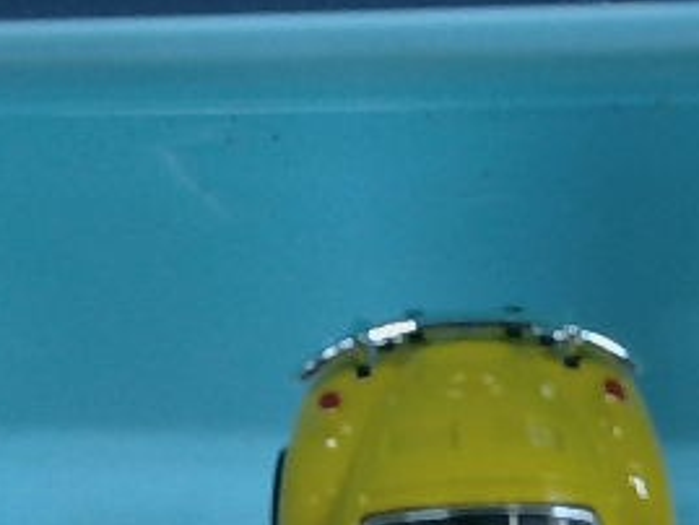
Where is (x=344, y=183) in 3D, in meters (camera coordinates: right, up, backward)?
(-0.001, 0.014, -0.206)

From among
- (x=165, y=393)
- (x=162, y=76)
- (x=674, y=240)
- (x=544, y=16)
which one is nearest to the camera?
(x=544, y=16)

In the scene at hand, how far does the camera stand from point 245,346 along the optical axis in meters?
0.21

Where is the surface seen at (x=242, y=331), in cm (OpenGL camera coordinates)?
(-1.9, -1.2, -21.4)

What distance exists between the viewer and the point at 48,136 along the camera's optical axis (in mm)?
216

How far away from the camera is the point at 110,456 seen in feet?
0.74

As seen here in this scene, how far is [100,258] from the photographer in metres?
0.22

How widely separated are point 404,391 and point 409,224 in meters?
0.07

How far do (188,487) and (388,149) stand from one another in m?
0.07

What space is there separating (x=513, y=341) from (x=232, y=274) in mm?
79

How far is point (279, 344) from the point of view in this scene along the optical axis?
0.21 meters

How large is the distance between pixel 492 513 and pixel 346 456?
19mm

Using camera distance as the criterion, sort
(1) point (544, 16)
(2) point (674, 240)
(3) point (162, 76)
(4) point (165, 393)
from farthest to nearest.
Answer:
(4) point (165, 393) > (2) point (674, 240) > (3) point (162, 76) > (1) point (544, 16)

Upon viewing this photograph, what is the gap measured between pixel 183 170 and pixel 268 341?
3.4 centimetres

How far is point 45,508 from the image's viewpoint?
229 millimetres

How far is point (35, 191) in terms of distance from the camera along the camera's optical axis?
21.7cm

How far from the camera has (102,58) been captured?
0.12 metres

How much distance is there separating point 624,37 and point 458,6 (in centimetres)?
10.2

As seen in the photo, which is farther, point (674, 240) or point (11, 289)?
point (11, 289)

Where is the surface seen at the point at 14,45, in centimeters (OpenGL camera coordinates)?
(-3.1, 2.0, -11.4)

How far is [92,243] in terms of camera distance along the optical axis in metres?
0.22

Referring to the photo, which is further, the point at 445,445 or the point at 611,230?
the point at 611,230

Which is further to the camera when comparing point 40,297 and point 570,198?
point 40,297
